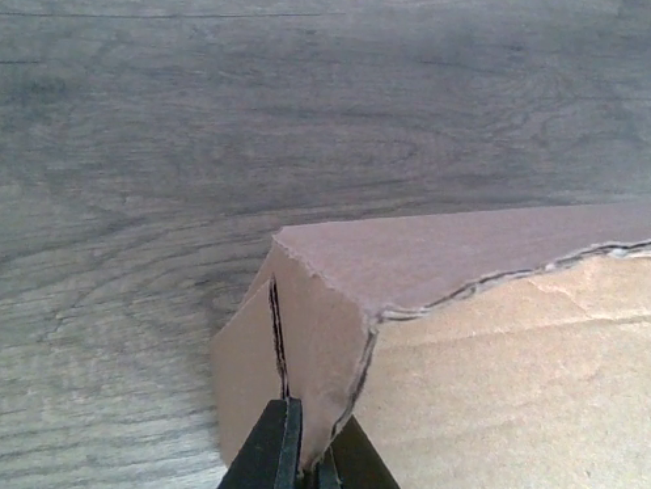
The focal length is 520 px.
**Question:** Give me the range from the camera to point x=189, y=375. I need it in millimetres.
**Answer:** around 267mm

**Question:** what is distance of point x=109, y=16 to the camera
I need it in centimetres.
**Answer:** around 30.8cm

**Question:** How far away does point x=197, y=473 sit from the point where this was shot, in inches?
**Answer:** around 10.1in

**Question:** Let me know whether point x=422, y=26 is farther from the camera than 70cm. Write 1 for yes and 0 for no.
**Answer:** 0

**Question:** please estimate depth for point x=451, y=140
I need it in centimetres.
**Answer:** around 36.0cm

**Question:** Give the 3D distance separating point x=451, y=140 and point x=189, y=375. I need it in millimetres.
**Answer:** around 232mm

